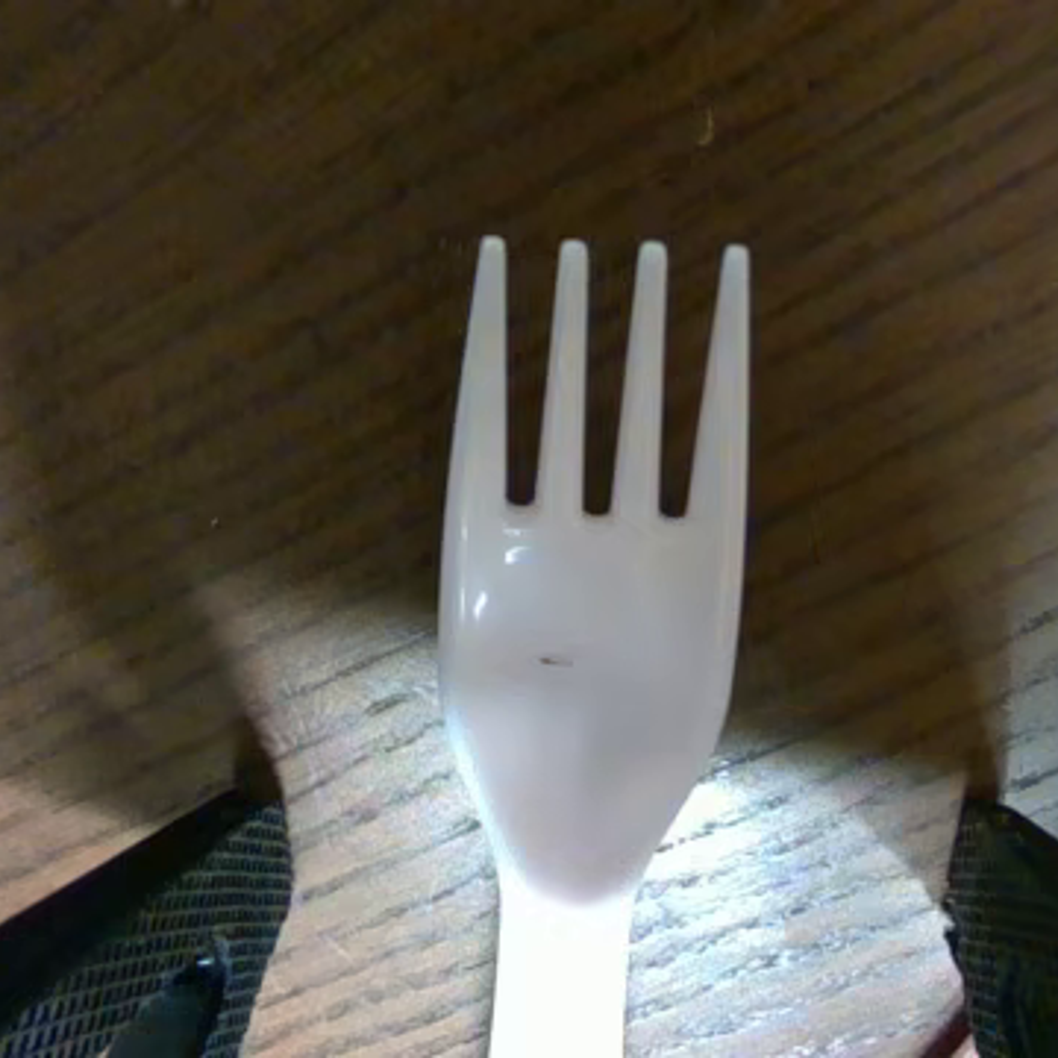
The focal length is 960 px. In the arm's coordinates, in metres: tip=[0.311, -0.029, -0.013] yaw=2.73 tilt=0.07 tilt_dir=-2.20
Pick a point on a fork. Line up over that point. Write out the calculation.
Fork: at (592, 598)
Where the gripper would land: (609, 856)
Gap right in the image ≈ -0.001 m
Gap up in the image ≈ 0.029 m
Image right, in the arm's axes = (cos(yaw), sin(yaw)) = (cos(2.73), sin(2.73)) = (-0.916, 0.400)
Image up, in the arm's axes = (-sin(yaw), cos(yaw)) = (-0.400, -0.916)
Move = gap right × image right + gap up × image up = -0.001 × (-0.916, 0.400) + 0.029 × (-0.400, -0.916) = (-0.011, -0.027) m
New position = tip + move = (0.311, -0.029) + (-0.011, -0.027) = (0.300, -0.056) m
Distance to move = √((-0.011)² + (-0.027)²) = 0.029 m
Lined up already (within 0.02 m)? 0.029 ≥ 0.02, so no
